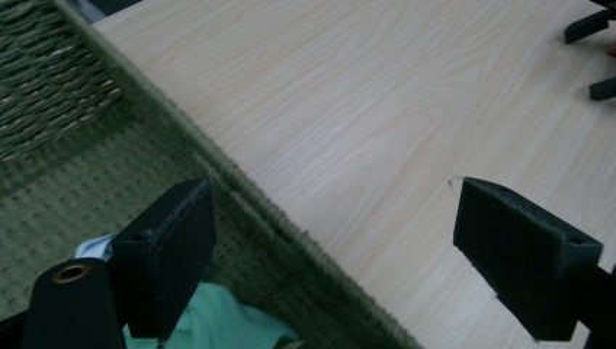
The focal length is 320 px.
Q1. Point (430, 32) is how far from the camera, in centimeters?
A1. ~39.0 centimeters.

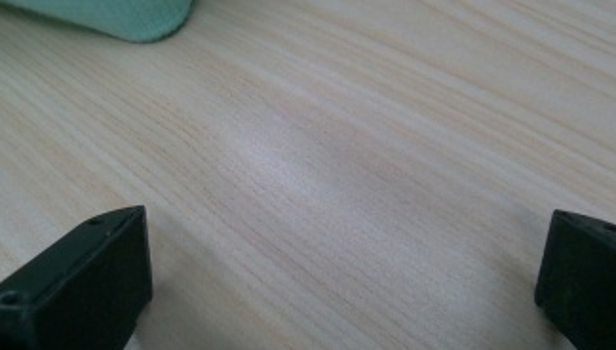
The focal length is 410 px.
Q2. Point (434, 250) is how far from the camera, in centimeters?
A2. ~10.3 centimeters.

